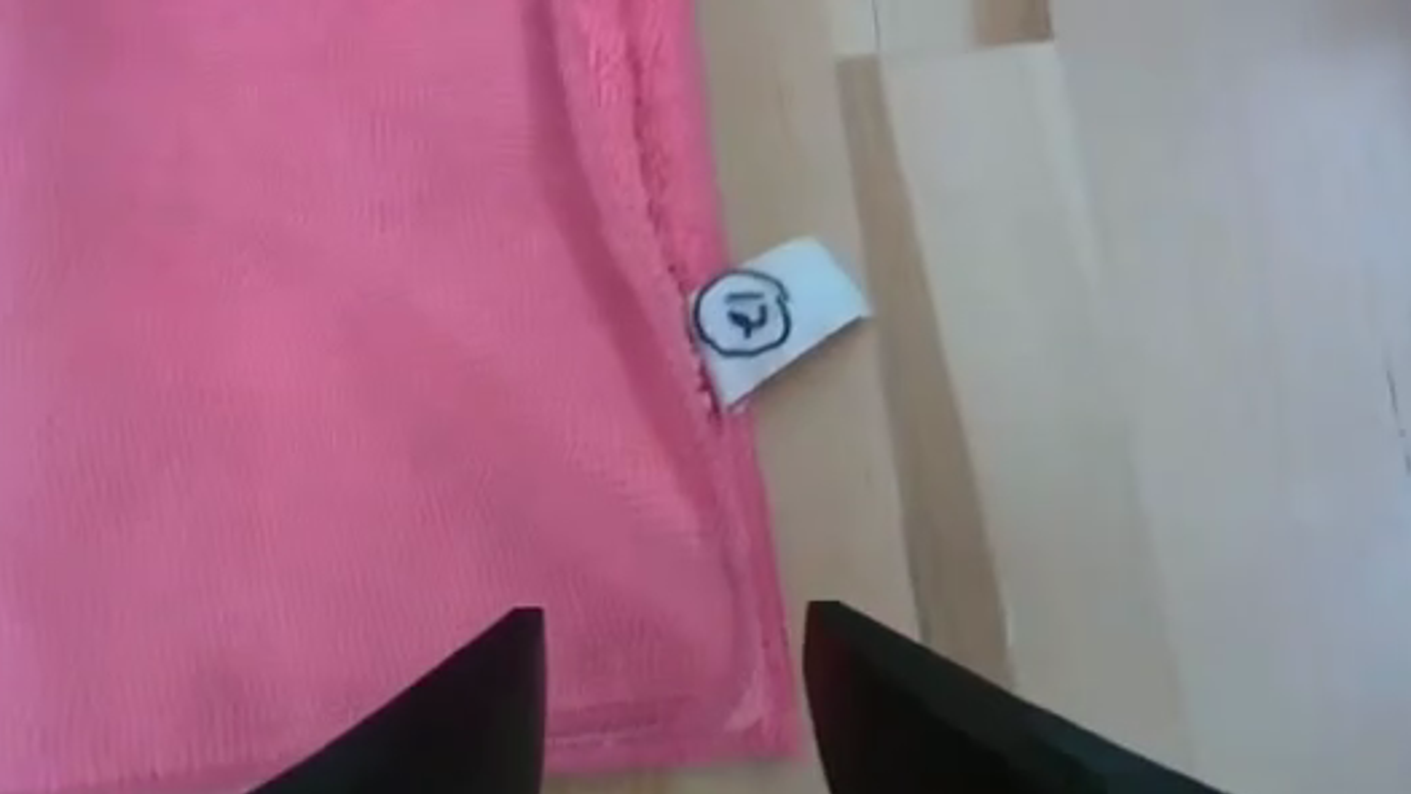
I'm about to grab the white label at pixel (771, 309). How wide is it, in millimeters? The white label at pixel (771, 309): about 19mm.
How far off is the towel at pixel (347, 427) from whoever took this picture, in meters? Depth: 0.158m.
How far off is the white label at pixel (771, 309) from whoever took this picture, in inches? The camera is 6.1in from the white label at pixel (771, 309).
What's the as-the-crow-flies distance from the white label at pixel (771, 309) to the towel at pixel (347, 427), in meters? approx 0.079m
